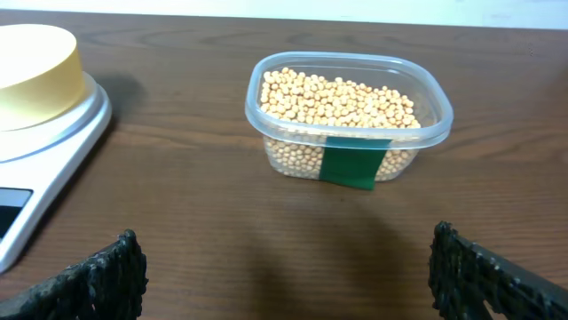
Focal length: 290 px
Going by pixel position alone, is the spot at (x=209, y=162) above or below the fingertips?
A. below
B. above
B
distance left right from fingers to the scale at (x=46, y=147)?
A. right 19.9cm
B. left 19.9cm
B
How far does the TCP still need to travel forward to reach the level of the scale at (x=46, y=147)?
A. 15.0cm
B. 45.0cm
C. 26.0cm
A
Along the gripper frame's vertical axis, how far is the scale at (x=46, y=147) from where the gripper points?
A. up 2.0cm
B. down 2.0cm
B
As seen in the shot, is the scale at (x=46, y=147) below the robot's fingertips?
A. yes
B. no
B
